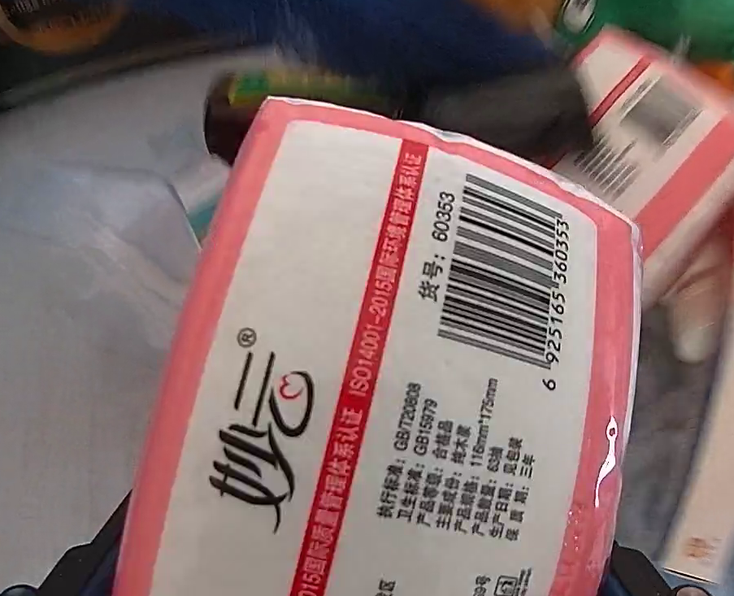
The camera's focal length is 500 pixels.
What's the depth to point (592, 467)? Roughly is fine.
0.08m
the depth at point (206, 314)? Roughly is fine.
0.07m
Please report the distance between the lens and point (463, 421). Roughly is fine.
0.07m
